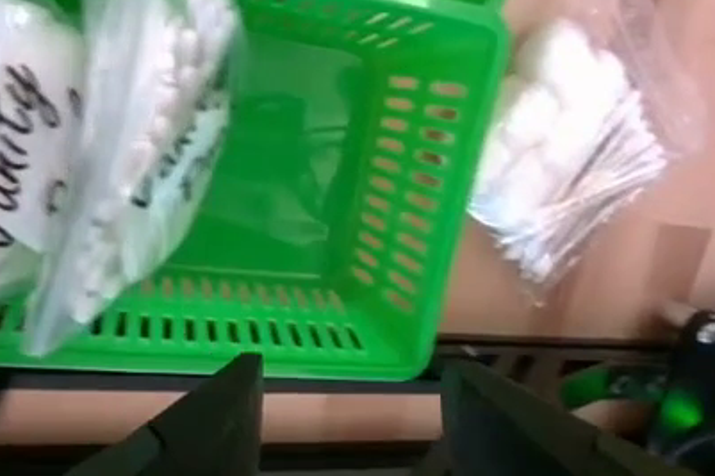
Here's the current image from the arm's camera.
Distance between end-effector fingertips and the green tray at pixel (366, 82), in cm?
~13.4 cm
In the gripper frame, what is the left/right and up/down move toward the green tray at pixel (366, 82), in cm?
right: 1.4 cm; up: 4.8 cm
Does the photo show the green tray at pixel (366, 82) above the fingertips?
yes
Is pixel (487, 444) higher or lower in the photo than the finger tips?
lower
